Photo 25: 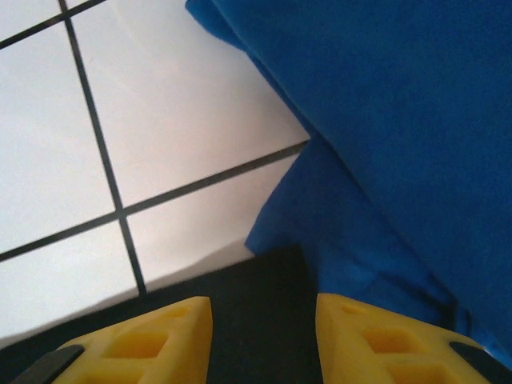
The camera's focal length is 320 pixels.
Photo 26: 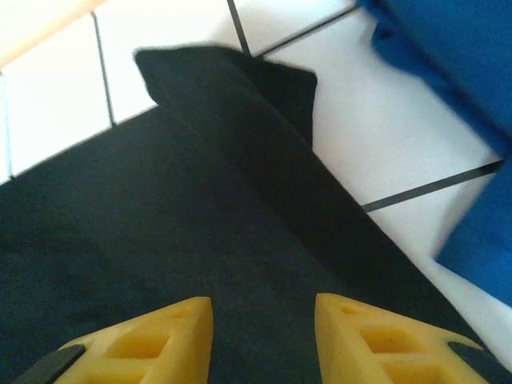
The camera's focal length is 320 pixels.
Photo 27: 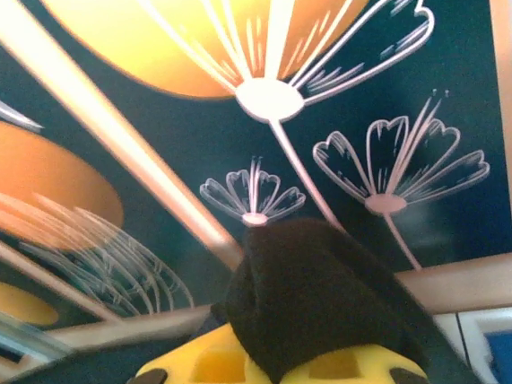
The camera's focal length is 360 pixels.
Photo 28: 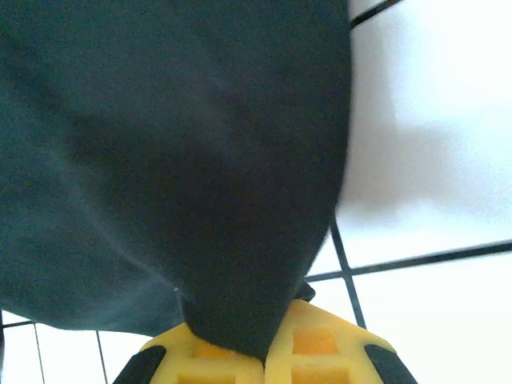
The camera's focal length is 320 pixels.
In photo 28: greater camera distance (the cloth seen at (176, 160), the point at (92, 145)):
the point at (92, 145)
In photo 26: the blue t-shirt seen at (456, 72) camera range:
122 mm
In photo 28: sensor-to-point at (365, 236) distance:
131 mm
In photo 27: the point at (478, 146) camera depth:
310 mm
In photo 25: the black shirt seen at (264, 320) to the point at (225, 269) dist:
25 mm
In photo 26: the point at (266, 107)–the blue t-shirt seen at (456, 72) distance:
81 mm
